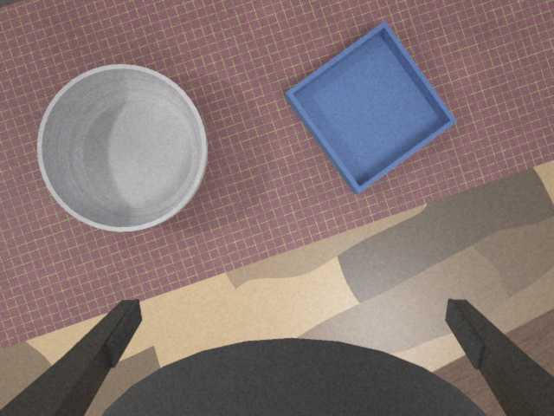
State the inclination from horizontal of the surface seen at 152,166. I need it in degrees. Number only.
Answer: 0
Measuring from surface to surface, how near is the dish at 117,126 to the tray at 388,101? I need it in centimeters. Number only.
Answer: 7.6
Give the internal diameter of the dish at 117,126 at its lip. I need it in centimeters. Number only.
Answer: 12.4
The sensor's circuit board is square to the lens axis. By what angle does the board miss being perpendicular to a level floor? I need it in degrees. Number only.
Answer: 88
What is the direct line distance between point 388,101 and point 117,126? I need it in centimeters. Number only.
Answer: 24.3
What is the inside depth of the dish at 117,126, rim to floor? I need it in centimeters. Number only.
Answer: 3.9
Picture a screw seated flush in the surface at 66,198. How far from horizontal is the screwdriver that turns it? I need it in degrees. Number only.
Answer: 6
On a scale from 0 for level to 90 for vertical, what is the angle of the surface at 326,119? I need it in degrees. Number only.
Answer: 0
